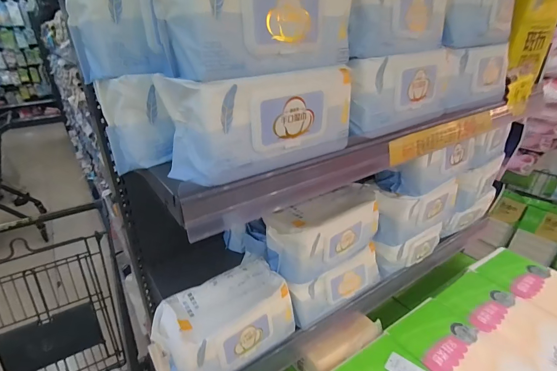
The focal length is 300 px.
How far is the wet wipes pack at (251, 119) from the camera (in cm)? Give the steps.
Edge pixels: (156, 91), (350, 82)
Real size ≈ 21.5 cm
Apparent size = √((350 − 156)² + (91 − 82)²) = 194 px
Depth = focal length × real size ÷ apparent size = 300 × 21.5 ÷ 194 = 33.2 cm
